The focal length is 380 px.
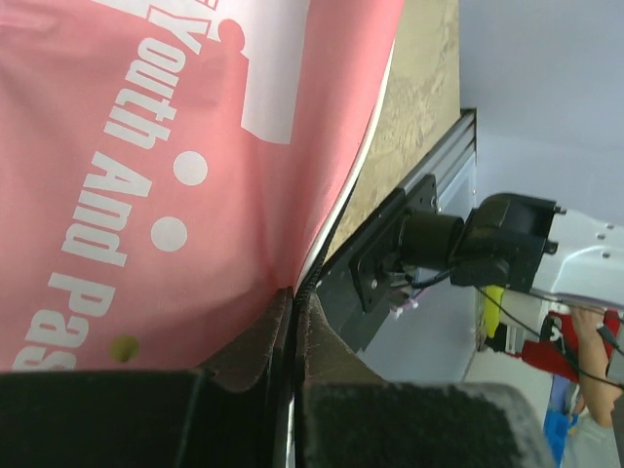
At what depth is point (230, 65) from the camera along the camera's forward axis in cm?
15.6

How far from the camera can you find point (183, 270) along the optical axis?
136 millimetres

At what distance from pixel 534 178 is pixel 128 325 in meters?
0.645

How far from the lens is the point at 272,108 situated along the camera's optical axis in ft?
0.506

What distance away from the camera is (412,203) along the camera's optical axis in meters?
0.442

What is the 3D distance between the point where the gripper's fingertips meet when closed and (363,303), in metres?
0.246

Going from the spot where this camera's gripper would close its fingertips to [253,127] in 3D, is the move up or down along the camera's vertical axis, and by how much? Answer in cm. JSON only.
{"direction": "up", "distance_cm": 6.9}

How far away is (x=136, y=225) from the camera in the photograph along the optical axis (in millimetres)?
133

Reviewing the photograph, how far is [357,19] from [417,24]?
32.4cm

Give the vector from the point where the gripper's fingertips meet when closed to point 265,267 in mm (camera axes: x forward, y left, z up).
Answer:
(-7, 11, 13)

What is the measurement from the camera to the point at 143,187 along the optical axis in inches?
5.36

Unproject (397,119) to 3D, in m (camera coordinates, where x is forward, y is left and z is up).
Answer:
(0.403, -0.084, 0.125)

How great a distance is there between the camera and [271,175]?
0.484 ft

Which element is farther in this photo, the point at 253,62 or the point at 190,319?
the point at 253,62

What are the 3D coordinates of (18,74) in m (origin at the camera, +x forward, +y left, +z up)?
(0.119, 0.095, 0.052)

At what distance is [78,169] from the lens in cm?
12.6

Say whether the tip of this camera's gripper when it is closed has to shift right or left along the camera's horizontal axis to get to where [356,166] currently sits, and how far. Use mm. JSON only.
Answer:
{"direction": "right", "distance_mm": 21}

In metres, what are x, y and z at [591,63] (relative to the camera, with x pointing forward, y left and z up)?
(0.483, -0.351, 0.223)

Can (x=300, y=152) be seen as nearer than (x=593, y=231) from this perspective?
Yes

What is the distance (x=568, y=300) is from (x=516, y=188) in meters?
0.351

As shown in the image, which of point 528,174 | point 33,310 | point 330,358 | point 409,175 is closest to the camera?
point 330,358

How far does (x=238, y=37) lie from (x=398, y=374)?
461mm

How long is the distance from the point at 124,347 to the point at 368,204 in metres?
0.289

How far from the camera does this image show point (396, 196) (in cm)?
42.2

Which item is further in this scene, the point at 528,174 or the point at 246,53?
the point at 528,174

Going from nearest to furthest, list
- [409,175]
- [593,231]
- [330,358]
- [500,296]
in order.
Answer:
1. [330,358]
2. [593,231]
3. [409,175]
4. [500,296]

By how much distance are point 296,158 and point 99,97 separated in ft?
0.238
